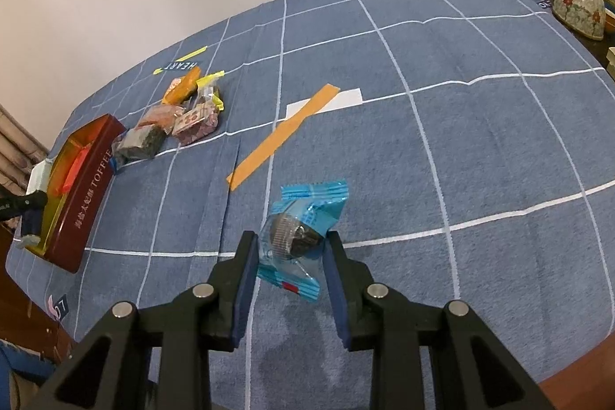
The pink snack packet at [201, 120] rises 2.3 cm from the tabletop.
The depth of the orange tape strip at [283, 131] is 24.8 cm.
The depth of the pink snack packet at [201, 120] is 27.4 cm.
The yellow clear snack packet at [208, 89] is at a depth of 30.4 cm.
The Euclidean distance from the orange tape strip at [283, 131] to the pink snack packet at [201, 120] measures 9.2 cm.
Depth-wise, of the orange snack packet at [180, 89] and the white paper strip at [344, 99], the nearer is the white paper strip.
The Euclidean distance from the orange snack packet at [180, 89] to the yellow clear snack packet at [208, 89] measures 6.2 cm.
